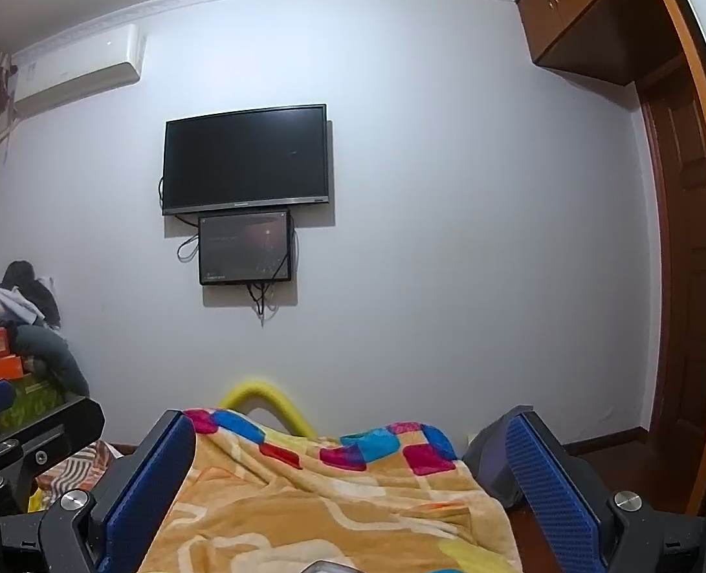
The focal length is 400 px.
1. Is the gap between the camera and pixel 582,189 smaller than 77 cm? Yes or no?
No.
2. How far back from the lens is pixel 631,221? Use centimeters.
173 cm.
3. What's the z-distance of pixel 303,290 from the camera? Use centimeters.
166 cm.
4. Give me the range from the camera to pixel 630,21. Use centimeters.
110 cm.
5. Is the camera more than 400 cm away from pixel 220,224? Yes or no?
No.
